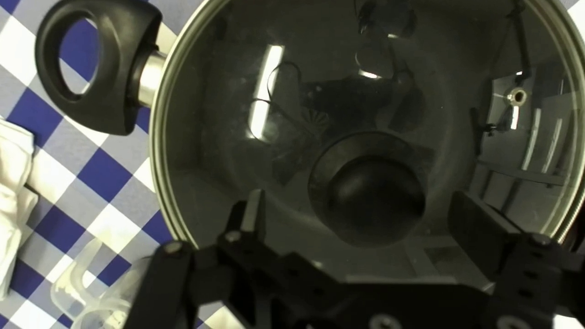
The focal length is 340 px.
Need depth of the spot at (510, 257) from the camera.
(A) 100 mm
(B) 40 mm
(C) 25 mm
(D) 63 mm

(A)

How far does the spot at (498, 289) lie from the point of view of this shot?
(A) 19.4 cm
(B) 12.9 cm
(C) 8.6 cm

(C)

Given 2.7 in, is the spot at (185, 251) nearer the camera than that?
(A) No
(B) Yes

(A)

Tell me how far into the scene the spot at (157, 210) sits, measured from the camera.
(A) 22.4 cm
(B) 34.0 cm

(B)

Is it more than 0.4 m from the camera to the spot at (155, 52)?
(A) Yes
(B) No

(B)

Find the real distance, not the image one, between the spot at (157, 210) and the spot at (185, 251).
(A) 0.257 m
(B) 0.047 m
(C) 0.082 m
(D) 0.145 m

(A)

